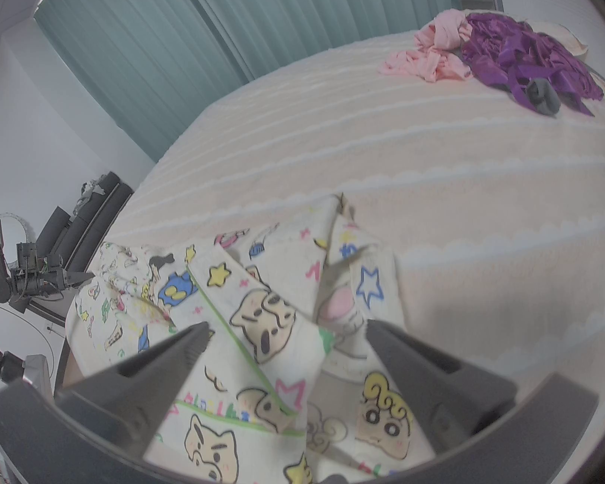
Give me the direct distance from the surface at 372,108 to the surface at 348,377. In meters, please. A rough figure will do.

approx 0.33 m

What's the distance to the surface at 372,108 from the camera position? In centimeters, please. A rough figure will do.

About 25 cm.

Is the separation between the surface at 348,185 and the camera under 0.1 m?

No

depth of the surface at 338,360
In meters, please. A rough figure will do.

It's roughly 0.11 m from the lens.

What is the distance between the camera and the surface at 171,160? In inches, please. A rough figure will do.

Close to 23 in.

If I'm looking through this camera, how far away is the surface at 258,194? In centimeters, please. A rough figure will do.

The depth is 23 cm.

